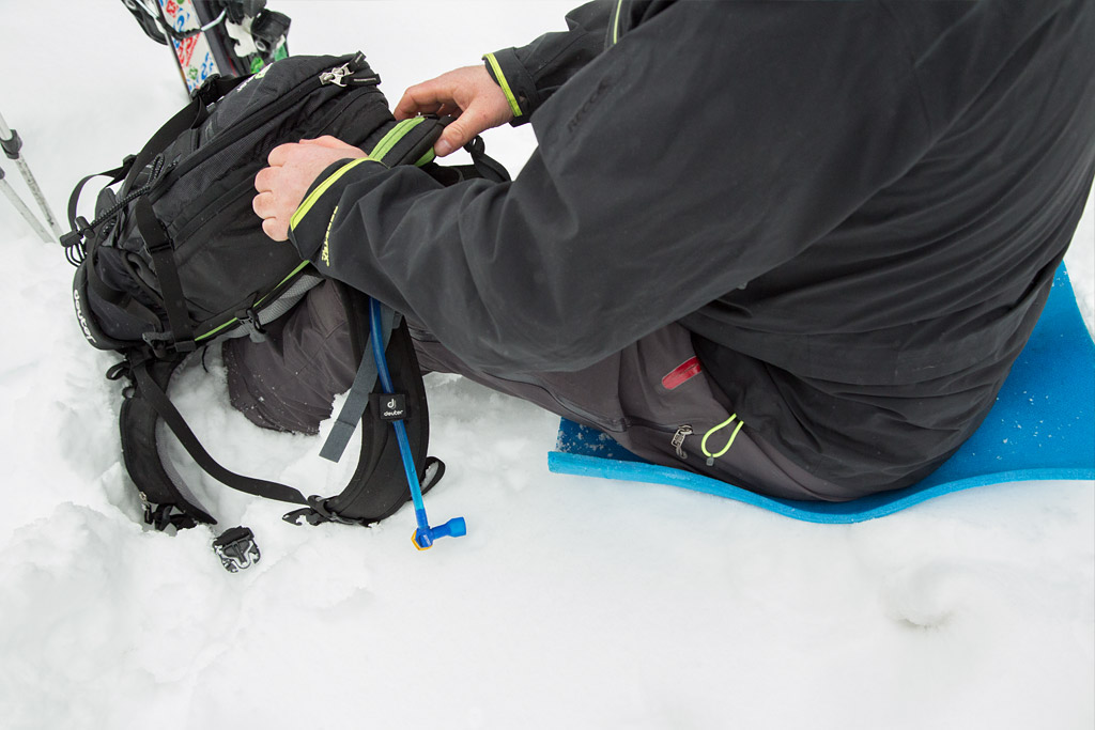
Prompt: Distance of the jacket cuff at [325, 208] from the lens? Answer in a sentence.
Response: The jacket cuff at [325, 208] sits about 743 mm away.

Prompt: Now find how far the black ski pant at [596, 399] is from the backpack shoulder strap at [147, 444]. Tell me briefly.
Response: Close to 513 mm.

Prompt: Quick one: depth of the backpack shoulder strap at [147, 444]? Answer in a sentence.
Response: It's roughly 976 mm from the lens.

